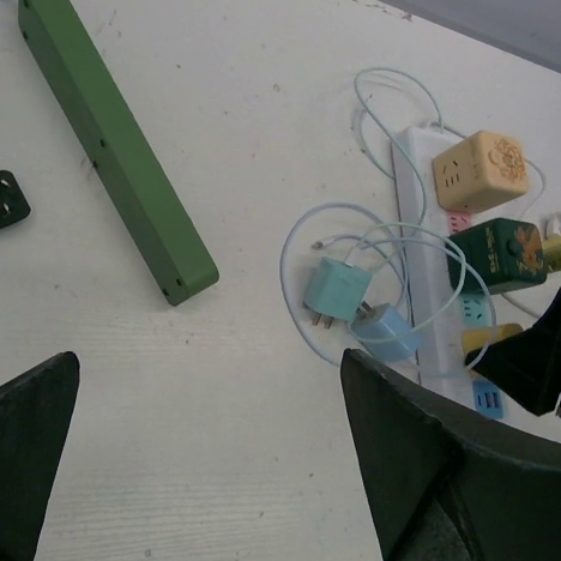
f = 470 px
Is the left half of the image free of the green bar?
(a) yes (b) no
(b) no
After rotating this photo by 180 degrees, is the two-tone teal plug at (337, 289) to the left or right of the green bar?
(a) right (b) left
(b) left
If the arm on the image's left takes whichever of the two is further left, which does it take, the two-tone teal plug or the dark green cube at (501, 249)?
(a) the two-tone teal plug (b) the dark green cube
(a) the two-tone teal plug
After rotating the image 180 degrees, would the two-tone teal plug be shown lower than the green bar?
(a) yes (b) no
(b) no
